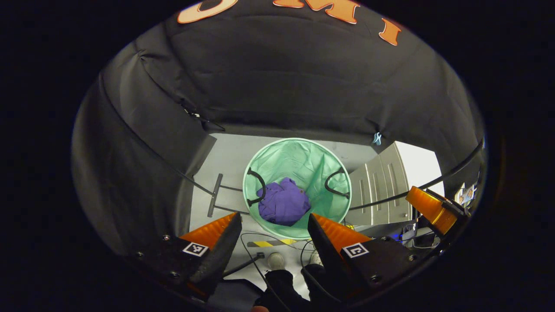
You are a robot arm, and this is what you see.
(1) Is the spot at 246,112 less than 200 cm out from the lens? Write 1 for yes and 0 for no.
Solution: 1
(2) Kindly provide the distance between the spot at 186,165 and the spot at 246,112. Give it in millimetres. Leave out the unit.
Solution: 548
